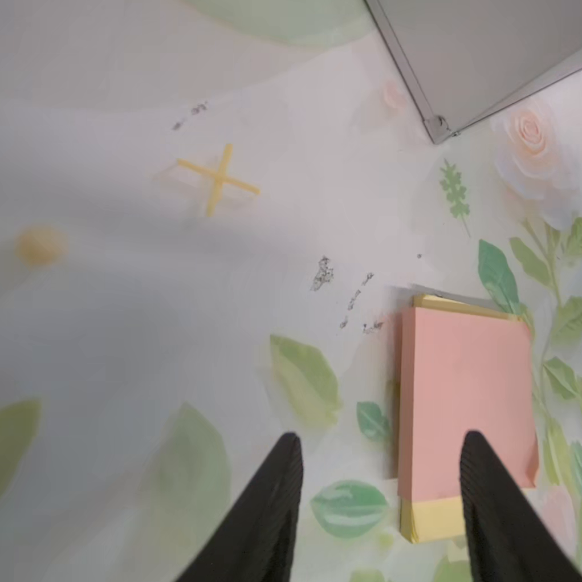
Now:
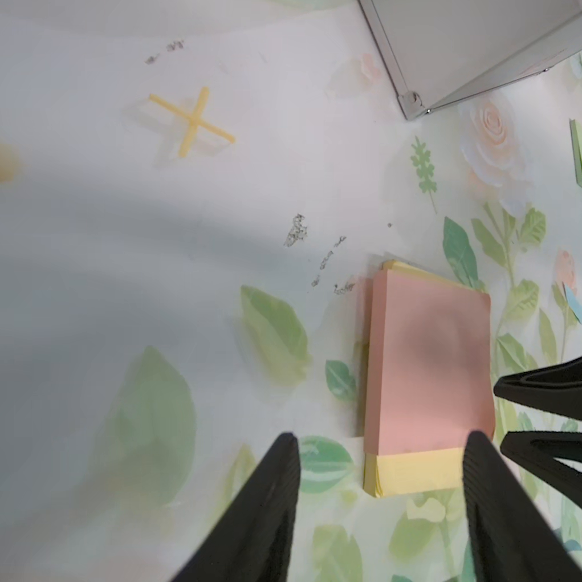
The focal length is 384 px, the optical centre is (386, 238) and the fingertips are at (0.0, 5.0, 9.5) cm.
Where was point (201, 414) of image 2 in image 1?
[235, 465]
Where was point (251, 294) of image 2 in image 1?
[280, 342]
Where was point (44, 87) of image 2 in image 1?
[81, 168]
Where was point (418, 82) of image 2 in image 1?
[443, 106]
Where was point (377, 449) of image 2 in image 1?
[410, 490]
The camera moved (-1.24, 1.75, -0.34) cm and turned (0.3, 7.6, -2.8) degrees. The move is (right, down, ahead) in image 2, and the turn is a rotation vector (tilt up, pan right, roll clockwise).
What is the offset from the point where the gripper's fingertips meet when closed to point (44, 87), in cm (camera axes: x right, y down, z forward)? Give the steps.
Same point in image 1: (81, 168)
Lens distortion: small, but non-square pixels can throw off triangulation
Depth by eye ≈ 12.6 cm
Right of the camera ≈ -11.2 cm
Down from the camera ≈ -4.6 cm
Offset = (right, down, depth) - fingertips = (-11.2, -4.6, 12.6) - (0.0, 5.0, 9.5) = (-11.2, -9.6, 3.1) cm
Would the fingertips close on that exact spot? no
